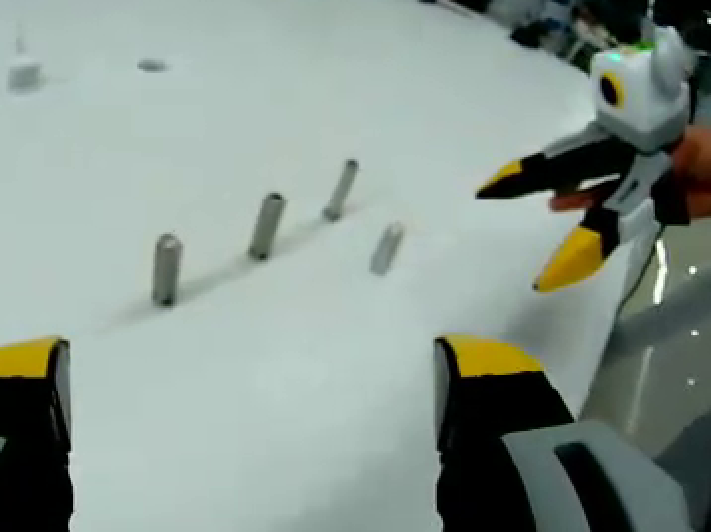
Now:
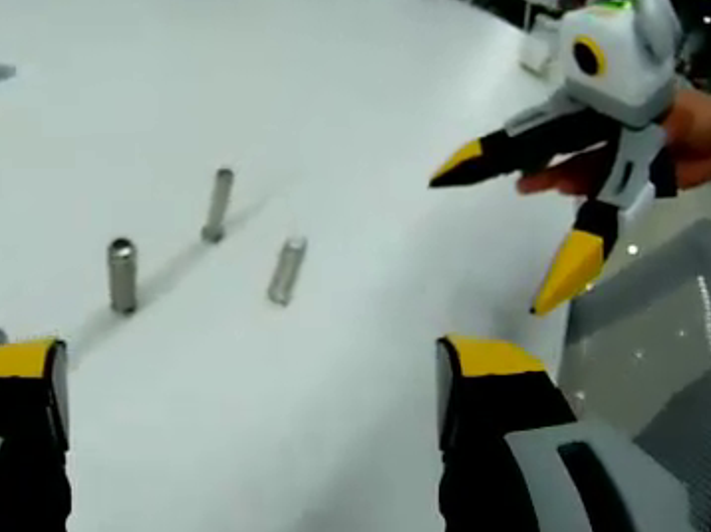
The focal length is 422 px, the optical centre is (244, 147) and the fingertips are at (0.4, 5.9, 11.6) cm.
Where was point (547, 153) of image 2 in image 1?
[578, 177]
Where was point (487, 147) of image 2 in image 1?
[526, 167]
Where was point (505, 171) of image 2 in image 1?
[540, 189]
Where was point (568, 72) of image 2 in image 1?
[598, 104]
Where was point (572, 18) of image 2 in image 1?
[601, 57]
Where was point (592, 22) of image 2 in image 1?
[615, 60]
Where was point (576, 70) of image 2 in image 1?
[603, 102]
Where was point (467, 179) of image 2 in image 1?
[507, 193]
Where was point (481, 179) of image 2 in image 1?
[519, 194]
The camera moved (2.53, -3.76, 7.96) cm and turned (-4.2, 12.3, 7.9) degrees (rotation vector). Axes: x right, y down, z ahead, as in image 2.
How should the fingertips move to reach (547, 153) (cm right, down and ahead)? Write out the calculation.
In image 1: (578, 177)
Lens distortion: too large to triangulate
Estimated depth ~ 23.9 cm
Right of the camera ~ 21.0 cm
Down from the camera ~ 0.5 cm
From the fingertips = (right, down, depth) - fingertips = (21.0, 0.5, 23.9) - (0.4, 5.9, 11.6) = (20.6, -5.4, 12.3) cm
Is that point where the fingertips would close? no
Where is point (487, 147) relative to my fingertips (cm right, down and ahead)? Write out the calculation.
In image 1: (526, 167)
Lens distortion: too large to triangulate
Estimated depth ~ 25.9 cm
Right of the camera ~ 16.9 cm
Down from the camera ~ 0.0 cm
From the fingertips = (right, down, depth) - fingertips = (16.9, 0.0, 25.9) - (0.4, 5.9, 11.6) = (16.5, -5.9, 14.3) cm
Is that point where the fingertips would close? no
